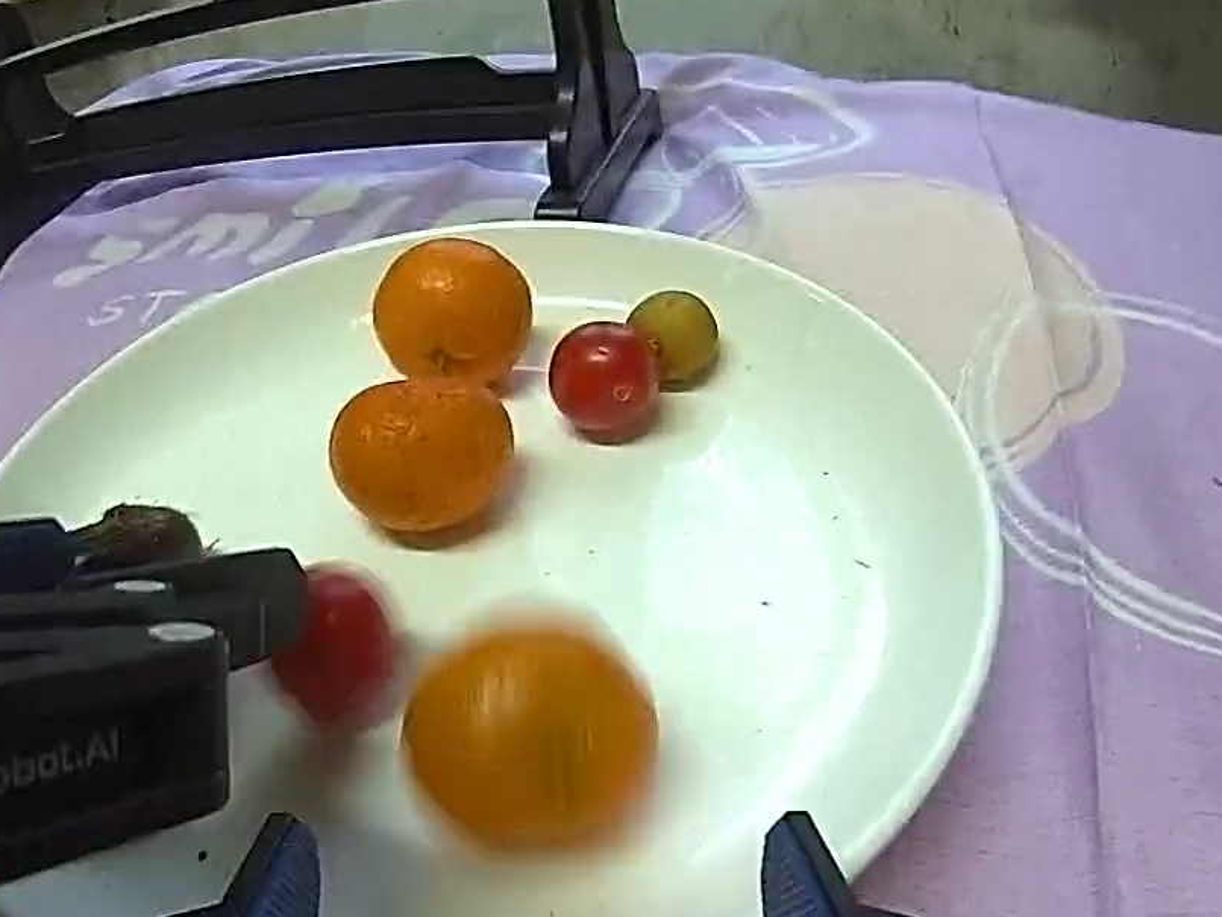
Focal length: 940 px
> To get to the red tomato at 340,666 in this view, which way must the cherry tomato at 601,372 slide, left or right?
left
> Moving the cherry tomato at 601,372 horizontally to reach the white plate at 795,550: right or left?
right
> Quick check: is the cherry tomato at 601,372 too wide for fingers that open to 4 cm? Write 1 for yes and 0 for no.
0
